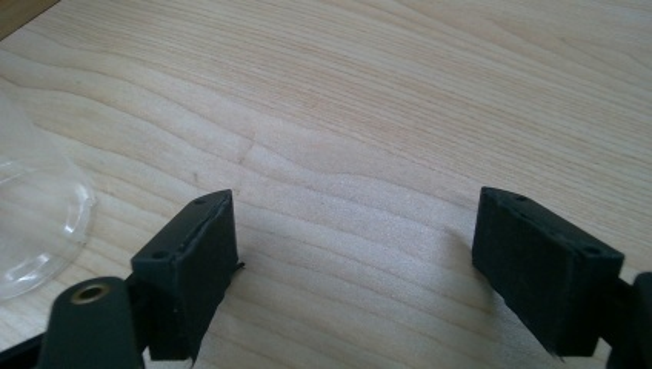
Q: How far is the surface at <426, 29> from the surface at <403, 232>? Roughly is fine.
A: 11 centimetres.
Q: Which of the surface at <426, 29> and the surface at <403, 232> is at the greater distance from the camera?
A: The surface at <426, 29>.
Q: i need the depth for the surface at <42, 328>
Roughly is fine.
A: 9 centimetres.
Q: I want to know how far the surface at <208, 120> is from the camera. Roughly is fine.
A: 13 centimetres.
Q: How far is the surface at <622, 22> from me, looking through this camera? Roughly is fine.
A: 16 centimetres.
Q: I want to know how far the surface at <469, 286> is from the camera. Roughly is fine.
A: 10 centimetres.
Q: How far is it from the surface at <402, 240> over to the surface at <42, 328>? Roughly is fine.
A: 11 centimetres.
